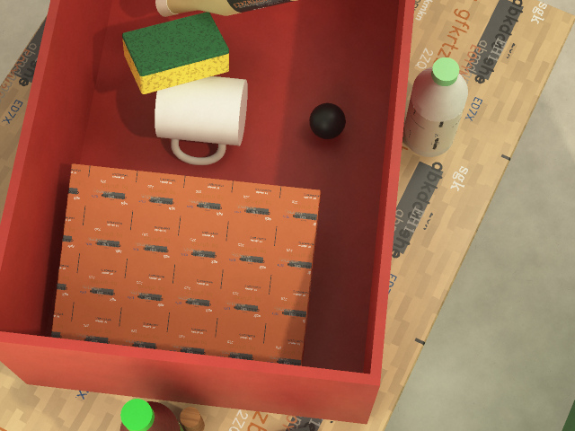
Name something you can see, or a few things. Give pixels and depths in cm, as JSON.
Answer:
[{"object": "bottle", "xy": [435, 109], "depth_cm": 126.0}, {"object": "cylinder", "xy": [191, 419], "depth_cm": 120.7}]

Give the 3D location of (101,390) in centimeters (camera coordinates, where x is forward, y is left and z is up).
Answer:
(126.0, 21.4, -20.1)

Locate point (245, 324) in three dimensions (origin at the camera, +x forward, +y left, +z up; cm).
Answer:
(123.4, 4.7, -12.3)

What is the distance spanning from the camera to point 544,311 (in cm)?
210.4

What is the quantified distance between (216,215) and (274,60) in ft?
0.916

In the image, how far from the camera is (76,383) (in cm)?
124.1

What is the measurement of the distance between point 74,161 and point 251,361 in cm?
41.8

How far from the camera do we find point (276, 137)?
1386 millimetres

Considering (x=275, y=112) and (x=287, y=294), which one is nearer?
(x=287, y=294)

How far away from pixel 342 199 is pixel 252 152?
13.1cm

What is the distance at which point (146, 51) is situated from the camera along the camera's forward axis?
4.209 ft

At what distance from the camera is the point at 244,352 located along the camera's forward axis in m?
1.232

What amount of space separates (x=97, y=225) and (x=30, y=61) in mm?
306

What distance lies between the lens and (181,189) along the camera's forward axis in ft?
4.085

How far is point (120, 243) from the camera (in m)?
1.245

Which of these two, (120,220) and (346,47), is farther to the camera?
(346,47)

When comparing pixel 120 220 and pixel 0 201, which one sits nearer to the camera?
pixel 120 220

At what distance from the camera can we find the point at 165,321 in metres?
1.238
